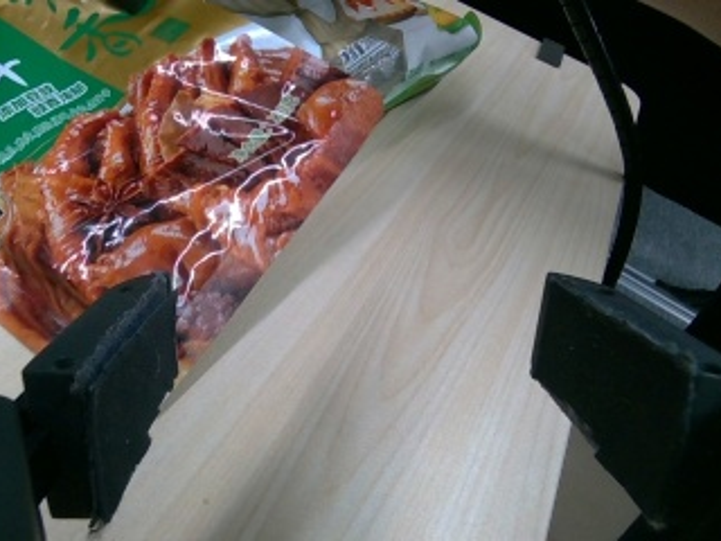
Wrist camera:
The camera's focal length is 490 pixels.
[request] distance camera point (568, 282)
[reply] 0.095 m
[request] Depth reading at point (318, 352)?
[reply] 0.184 m
[request] How far does point (197, 131) lie from the point of view of this shot?
[reply] 0.190 m
[request] distance from camera to point (296, 194)?
[reply] 0.189 m
[request] Taking 0.1 m as the threshold, is point (420, 409) beyond it from the camera? (yes/no)
[reply] yes
